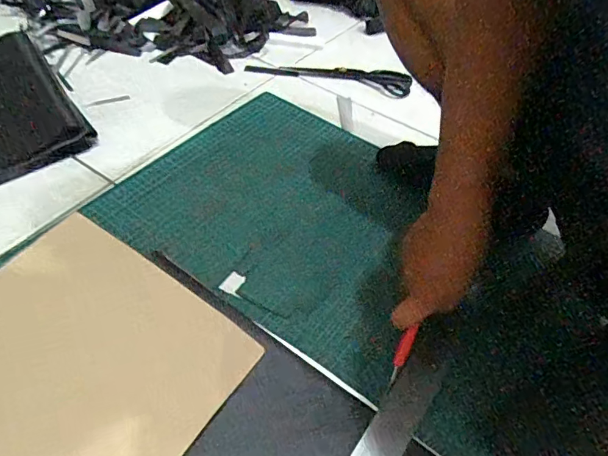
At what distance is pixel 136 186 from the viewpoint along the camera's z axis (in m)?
0.63

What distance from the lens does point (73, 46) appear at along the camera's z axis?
84.6 centimetres

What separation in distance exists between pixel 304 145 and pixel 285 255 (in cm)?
22.7

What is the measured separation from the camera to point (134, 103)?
759 mm

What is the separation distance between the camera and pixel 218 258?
559 mm

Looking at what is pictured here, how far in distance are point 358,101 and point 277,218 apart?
0.32 meters

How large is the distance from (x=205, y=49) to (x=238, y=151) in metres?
0.31

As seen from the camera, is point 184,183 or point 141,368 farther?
point 184,183

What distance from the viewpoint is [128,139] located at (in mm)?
702

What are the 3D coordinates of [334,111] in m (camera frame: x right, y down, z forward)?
(0.053, -0.203, 0.789)

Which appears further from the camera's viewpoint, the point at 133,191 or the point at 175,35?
the point at 175,35

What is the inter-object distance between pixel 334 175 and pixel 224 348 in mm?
318

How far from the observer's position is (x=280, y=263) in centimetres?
56.1

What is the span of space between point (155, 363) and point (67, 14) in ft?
2.54

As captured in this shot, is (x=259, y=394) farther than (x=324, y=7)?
No

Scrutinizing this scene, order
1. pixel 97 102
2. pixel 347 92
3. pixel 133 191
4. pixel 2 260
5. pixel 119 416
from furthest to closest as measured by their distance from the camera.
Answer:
pixel 347 92
pixel 97 102
pixel 133 191
pixel 2 260
pixel 119 416

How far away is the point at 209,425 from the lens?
0.42 metres

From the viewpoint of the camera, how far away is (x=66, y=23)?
862 millimetres

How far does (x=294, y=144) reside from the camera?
2.373 ft

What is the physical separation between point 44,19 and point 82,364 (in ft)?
2.41

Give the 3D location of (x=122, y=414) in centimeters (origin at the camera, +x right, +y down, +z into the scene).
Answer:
(-16.7, 17.2, 41.7)

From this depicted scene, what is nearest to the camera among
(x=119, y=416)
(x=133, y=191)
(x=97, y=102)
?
(x=119, y=416)

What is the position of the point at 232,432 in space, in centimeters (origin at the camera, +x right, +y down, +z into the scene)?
(-6.6, 18.9, 41.8)
